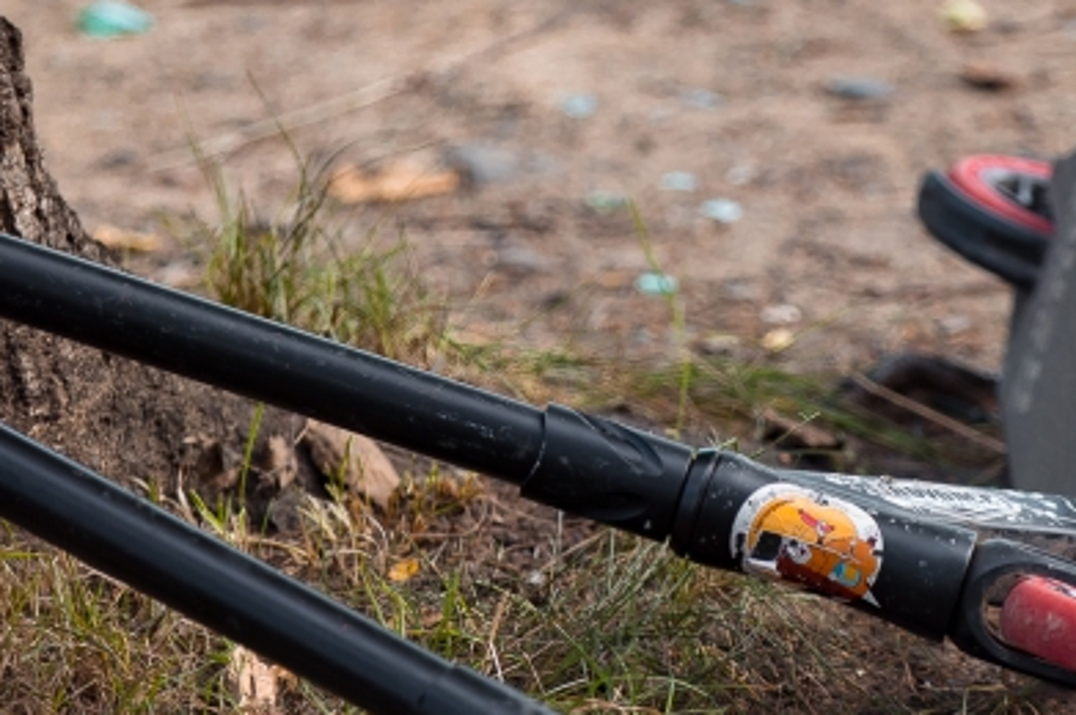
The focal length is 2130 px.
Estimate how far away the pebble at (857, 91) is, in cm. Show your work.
Edge pixels: (824, 87), (890, 92)
Real span ≈ 14.6 cm
Span in pixels = √((890 − 824)² + (92 − 87)²) = 66 px
Distance from the camera = focal length × real span / span in pixels = 2130 × 14.6 / 66 = 471.2 cm
